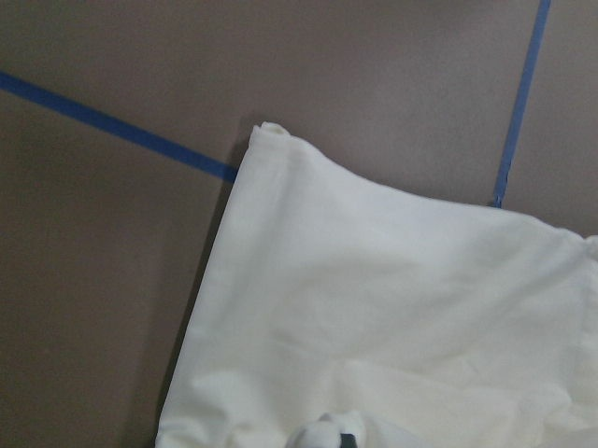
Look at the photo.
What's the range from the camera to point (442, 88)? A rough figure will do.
approximately 33 cm

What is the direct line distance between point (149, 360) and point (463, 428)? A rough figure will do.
approximately 22 cm

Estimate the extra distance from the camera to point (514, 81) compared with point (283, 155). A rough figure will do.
approximately 6 cm

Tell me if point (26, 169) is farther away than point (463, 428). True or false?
false

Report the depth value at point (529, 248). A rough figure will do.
approximately 33 cm

